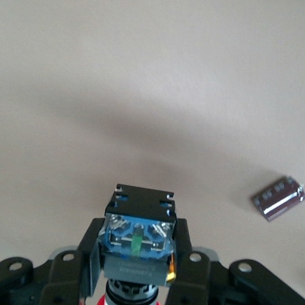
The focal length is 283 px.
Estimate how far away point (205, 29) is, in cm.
31.4
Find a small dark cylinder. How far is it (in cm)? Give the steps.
Location: (279, 198)
Opposite edges: (258, 210), (300, 183)
Size in pixels = √((300 - 258)² + (210 - 183)²) = 50 px
Real size ≈ 5.5 cm
Depth = focal length · real size / size in pixels = 283 · 5.5 / 50 = 31.1 cm
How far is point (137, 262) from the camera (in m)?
0.132
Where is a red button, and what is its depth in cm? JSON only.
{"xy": [138, 237], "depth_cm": 13.1}
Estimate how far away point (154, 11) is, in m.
0.312
